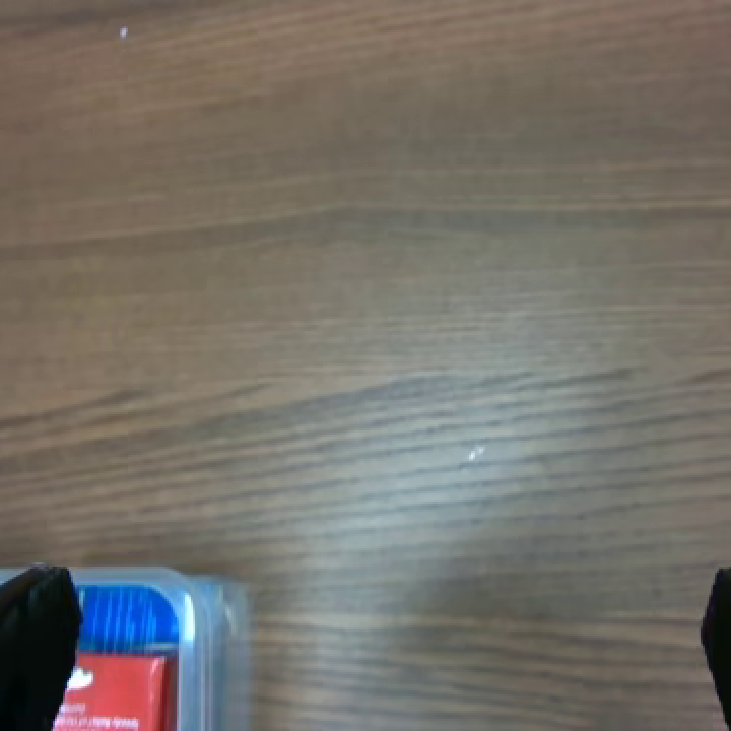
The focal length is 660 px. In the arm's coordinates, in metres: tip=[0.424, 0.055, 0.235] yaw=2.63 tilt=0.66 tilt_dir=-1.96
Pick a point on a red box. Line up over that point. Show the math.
Red box: pixel (114, 699)
Where the gripper would land: (429, 542)
Offset right in the picture ~ -0.126 m
Offset up in the picture ~ -0.060 m
Picture right, in the arm's axes = (cos(yaw), sin(yaw)) = (cos(2.63), sin(2.63)) = (-0.872, 0.490)
Picture up, in the arm's axes = (-sin(yaw), cos(yaw)) = (-0.490, -0.872)
Move = offset right * picture right + offset up * picture up = -0.126 * (-0.872, 0.490) + (-0.060) * (-0.490, -0.872) = (0.139, -0.009) m
Target = tip + move = (0.424, 0.055) + (0.139, -0.009) = (0.563, 0.046) m
Length of the move = sqrt(0.139**2 + (-0.009)**2) = 0.139 m
Lined up already (within 0.02 m)? 0.139 >= 0.02, so no
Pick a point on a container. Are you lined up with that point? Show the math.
Container: pixel (206, 597)
Where the gripper would land: (429, 542)
Offset right in the picture ~ -0.080 m
Offset up in the picture ~ -0.017 m
Picture right, in the arm's axes = (cos(yaw), sin(yaw)) = (cos(2.63), sin(2.63)) = (-0.872, 0.490)
Picture up, in the arm's axes = (-sin(yaw), cos(yaw)) = (-0.490, -0.872)
Move = offset right * picture right + offset up * picture up = -0.080 * (-0.872, 0.490) + (-0.017) * (-0.490, -0.872) = (0.078, -0.024) m
Target = tip + move = (0.424, 0.055) + (0.078, -0.024) = (0.502, 0.031) m
Length of the move = sqrt(0.078**2 + (-0.024)**2) = 0.082 m
Lined up (within 0.02 m)? 0.082 >= 0.02, so no
